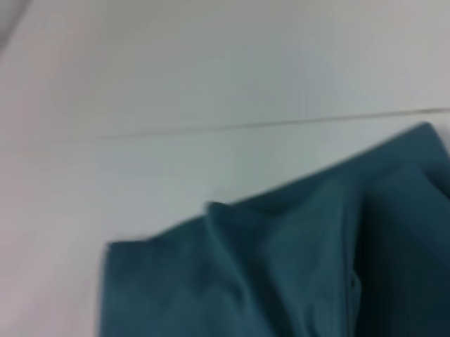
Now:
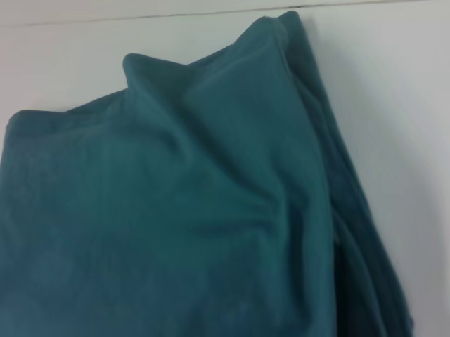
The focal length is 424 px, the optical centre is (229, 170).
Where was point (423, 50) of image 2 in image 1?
out of view
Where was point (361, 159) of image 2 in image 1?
out of view
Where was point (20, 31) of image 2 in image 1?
[130, 135]
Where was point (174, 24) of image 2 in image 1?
[294, 126]
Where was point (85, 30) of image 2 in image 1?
[197, 134]
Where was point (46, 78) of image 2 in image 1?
[161, 183]
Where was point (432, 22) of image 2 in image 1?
out of view
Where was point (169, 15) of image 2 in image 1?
[286, 116]
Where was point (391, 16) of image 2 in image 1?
out of view
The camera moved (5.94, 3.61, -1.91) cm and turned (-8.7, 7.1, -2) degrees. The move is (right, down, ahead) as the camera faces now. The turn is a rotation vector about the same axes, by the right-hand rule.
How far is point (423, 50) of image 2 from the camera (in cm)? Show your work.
In image 1: out of view, so can't triangulate
Depth by eye ~ 27.7 cm
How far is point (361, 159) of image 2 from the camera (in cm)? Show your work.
In image 1: out of view, so can't triangulate
Depth by eye ~ 26.2 cm
